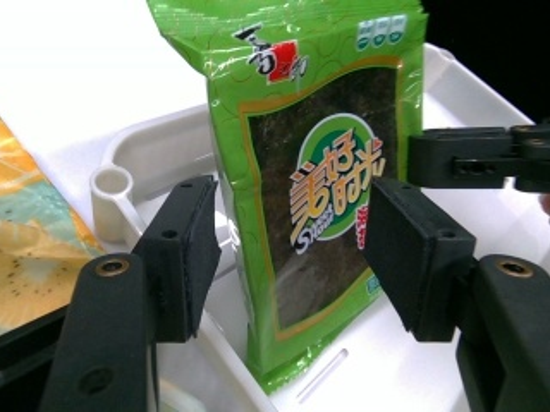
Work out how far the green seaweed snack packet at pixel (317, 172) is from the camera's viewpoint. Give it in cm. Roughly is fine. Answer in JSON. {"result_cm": 14}
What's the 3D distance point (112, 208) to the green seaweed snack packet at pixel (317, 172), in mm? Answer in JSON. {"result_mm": 81}
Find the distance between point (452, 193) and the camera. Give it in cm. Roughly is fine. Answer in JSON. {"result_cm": 28}
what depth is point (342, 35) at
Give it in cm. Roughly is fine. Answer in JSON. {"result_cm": 13}
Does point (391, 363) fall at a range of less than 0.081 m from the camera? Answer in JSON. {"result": false}
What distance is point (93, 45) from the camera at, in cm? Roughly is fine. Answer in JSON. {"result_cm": 25}
